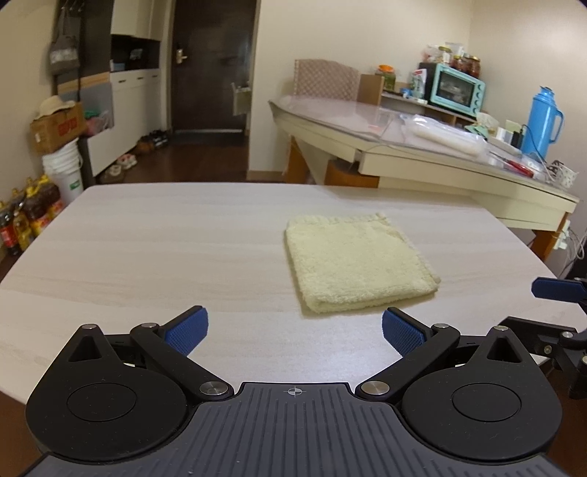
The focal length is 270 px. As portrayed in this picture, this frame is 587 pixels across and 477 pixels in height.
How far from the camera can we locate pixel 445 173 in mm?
455

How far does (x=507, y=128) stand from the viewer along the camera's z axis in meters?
0.819

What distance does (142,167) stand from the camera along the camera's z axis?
1991 millimetres

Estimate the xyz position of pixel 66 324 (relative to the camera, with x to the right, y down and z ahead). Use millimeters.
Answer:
(-198, 71, 171)

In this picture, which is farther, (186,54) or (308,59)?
(186,54)

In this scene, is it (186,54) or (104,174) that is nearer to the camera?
(104,174)

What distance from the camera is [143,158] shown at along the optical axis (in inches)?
85.51

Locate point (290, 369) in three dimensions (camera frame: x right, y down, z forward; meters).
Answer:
(-0.002, 0.090, 0.180)

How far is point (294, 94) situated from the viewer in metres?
1.487

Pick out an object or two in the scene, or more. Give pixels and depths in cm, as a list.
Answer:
- wood-grain table (146, 238): 28.7 cm
- pale yellow towel (357, 266): 27.7 cm

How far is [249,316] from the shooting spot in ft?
0.715

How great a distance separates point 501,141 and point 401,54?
106.9 centimetres

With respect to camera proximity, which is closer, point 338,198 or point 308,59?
point 338,198

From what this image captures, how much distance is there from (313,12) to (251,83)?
65.6 cm

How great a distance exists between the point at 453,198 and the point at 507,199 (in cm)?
20.0

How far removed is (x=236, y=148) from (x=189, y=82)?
107.5 cm

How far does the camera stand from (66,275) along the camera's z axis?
216 mm

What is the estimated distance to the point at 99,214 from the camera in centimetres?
31.6
